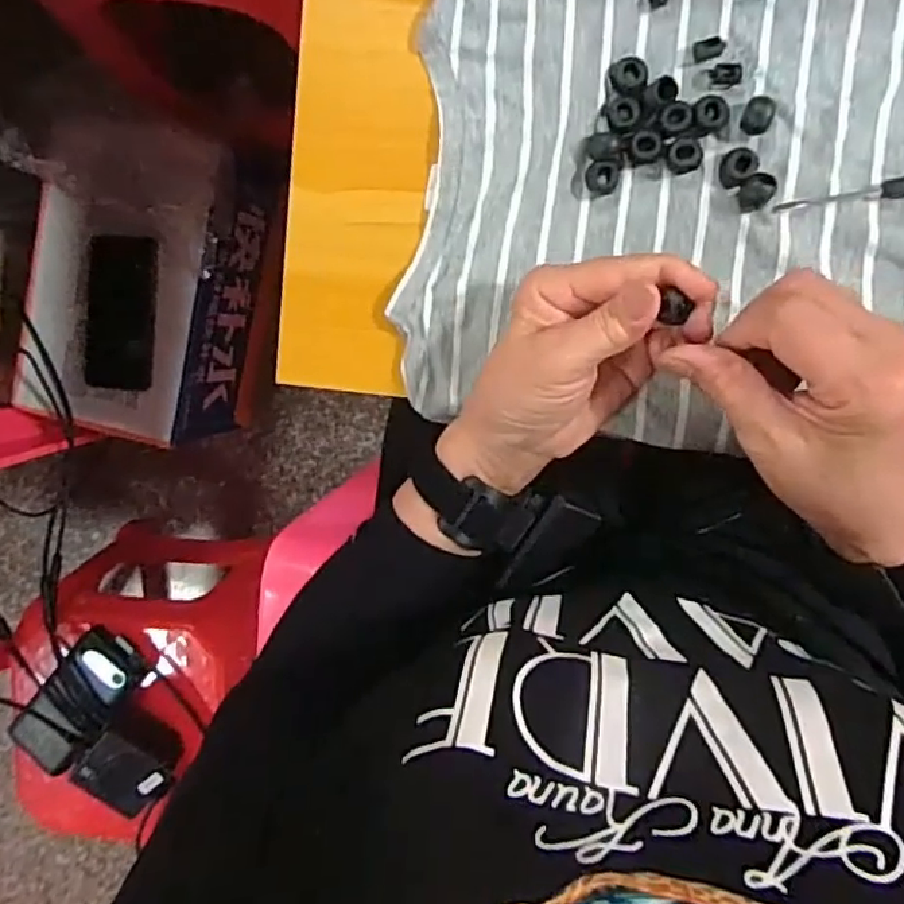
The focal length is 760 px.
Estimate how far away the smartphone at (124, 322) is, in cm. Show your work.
Opposite edges: (123, 235), (116, 390)
Real size across the view ≈ 17.3 cm
Apparent size = √((123 − 116)² + (390 − 235)²) = 155 px
Distance from the camera = focal length × real size / apparent size = 760 × 17.3 / 155 = 84.8 cm
